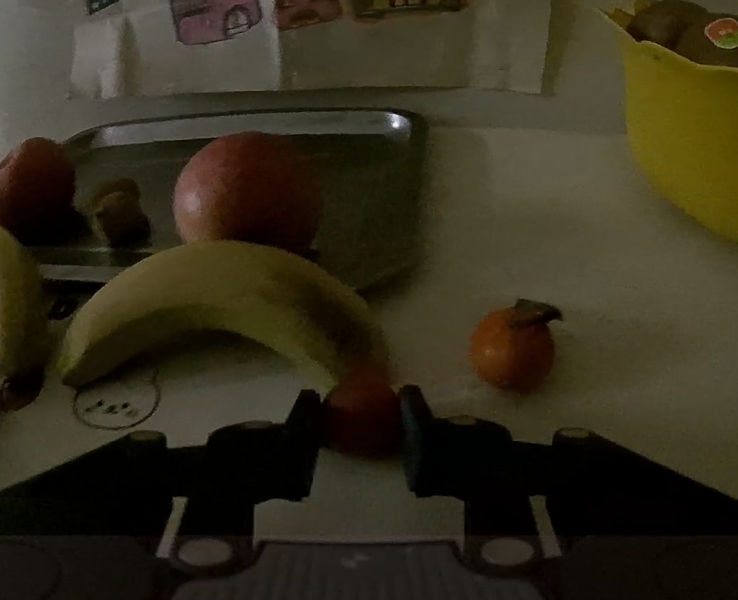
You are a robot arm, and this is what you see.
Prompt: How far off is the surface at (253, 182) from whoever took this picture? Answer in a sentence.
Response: The range from the camera to the surface at (253, 182) is 204 mm.

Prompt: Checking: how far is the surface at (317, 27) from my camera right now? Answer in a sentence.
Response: From the lens, the surface at (317, 27) is about 321 mm away.

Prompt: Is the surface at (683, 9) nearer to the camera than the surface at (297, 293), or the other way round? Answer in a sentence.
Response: Of the surface at (297, 293) and the surface at (683, 9), the shallower in depth is the surface at (297, 293).

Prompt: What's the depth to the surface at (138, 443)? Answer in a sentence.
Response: From the viewpoint of this photo, the surface at (138, 443) is 90 mm away.

